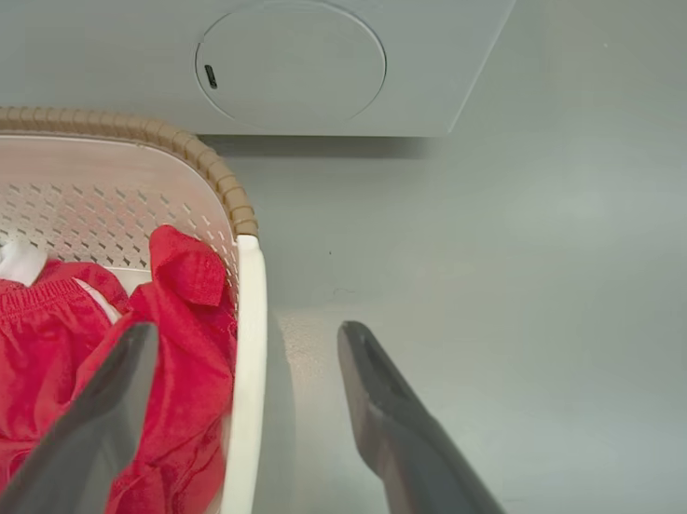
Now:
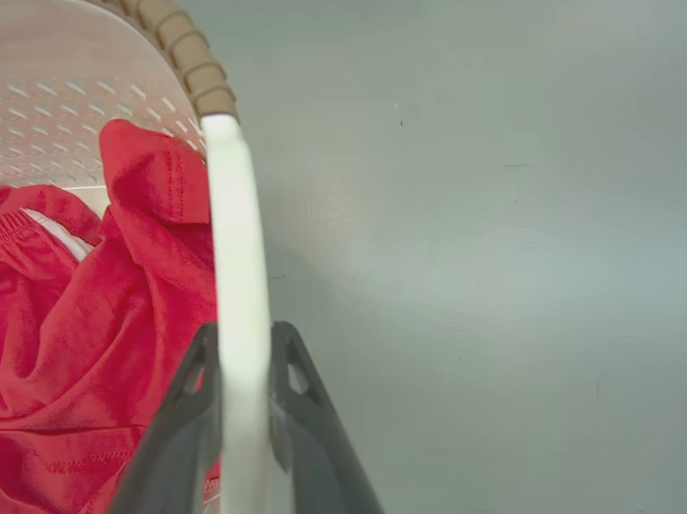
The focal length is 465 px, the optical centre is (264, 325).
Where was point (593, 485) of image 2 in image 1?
out of view
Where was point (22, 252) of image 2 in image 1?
moved
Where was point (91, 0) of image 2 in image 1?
moved
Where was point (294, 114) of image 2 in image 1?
hidden
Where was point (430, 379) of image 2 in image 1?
out of view
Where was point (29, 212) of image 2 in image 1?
moved
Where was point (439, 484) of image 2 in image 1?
out of view
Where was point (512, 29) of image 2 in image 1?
[457, 344]
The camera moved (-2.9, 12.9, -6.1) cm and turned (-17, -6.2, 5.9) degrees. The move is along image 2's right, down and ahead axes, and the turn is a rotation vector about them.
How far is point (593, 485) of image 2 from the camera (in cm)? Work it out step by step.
In image 1: out of view, so can't triangulate
Depth by eye ≈ 33.7 cm
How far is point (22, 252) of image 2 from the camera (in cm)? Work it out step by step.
In image 1: it moved, so can't triangulate
Depth by eye ≈ 18.7 cm
